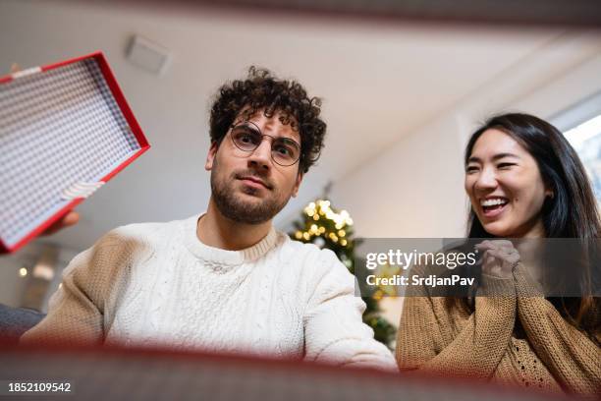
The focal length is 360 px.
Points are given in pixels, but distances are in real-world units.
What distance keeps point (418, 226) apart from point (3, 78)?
193 cm

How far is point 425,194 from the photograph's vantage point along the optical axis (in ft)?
6.55

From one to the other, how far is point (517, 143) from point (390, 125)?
1154 mm

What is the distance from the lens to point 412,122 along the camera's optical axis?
6.57 ft

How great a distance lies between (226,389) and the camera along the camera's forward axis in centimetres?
21

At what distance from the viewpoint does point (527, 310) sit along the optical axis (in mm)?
638

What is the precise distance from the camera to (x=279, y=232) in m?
0.76

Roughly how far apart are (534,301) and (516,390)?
49cm

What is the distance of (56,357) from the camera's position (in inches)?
8.4

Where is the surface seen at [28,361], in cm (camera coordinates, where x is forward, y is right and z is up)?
(21, -16, -10)

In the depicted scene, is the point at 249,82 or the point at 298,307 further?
the point at 249,82

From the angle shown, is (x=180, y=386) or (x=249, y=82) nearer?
(x=180, y=386)

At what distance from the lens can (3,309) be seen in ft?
1.89

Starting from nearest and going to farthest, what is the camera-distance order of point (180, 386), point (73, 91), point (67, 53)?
1. point (180, 386)
2. point (73, 91)
3. point (67, 53)

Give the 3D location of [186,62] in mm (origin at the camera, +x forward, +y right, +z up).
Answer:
(1486, -477, 576)

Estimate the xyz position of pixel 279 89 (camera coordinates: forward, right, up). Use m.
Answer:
(0.78, -0.05, 0.24)

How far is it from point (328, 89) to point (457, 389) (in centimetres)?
157

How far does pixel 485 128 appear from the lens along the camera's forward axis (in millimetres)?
931

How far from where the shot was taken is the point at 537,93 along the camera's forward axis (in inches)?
66.9

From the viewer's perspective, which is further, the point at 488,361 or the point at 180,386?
the point at 488,361

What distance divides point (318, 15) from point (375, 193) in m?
2.01

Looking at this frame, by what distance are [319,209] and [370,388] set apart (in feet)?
5.10

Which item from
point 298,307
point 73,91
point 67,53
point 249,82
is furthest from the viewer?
point 67,53
